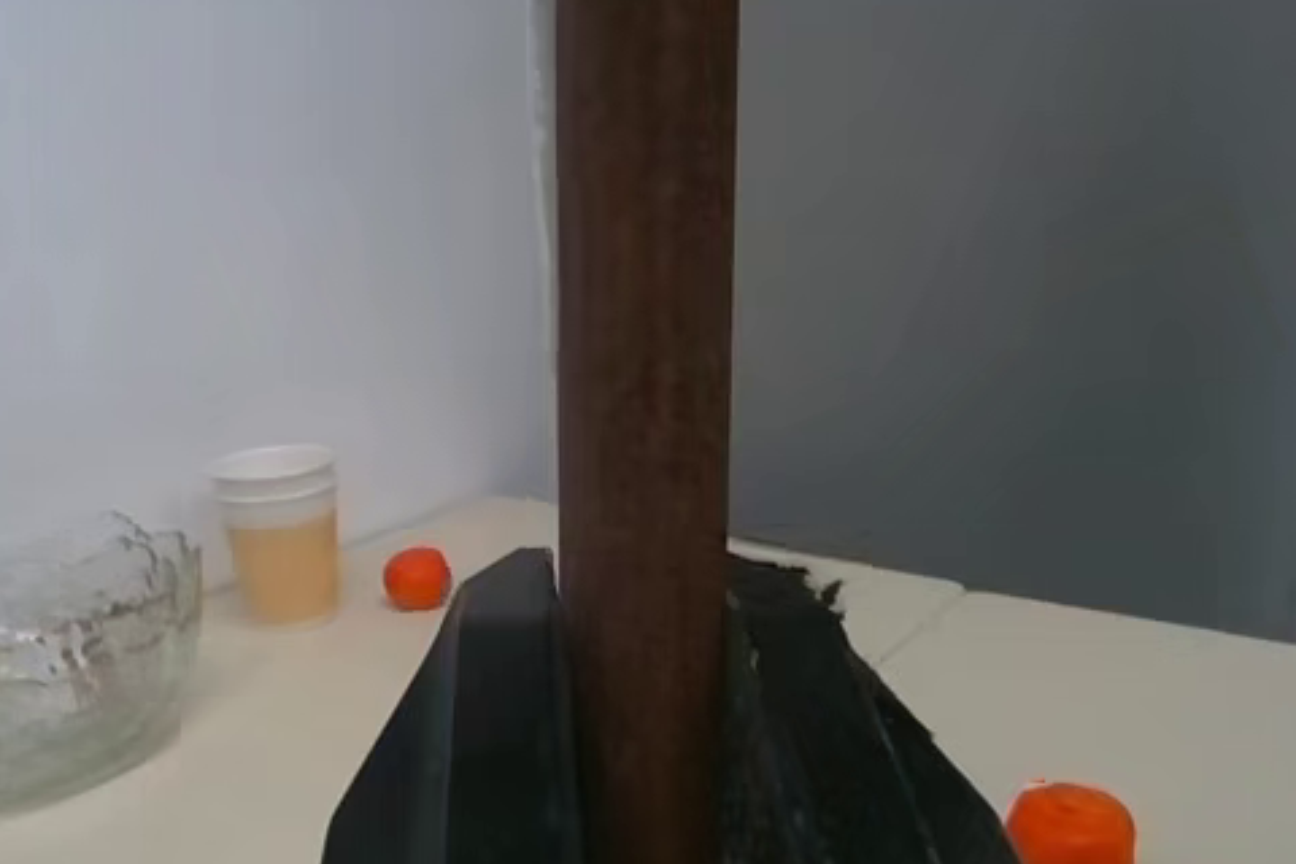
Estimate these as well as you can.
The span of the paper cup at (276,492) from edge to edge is 61 millimeters.
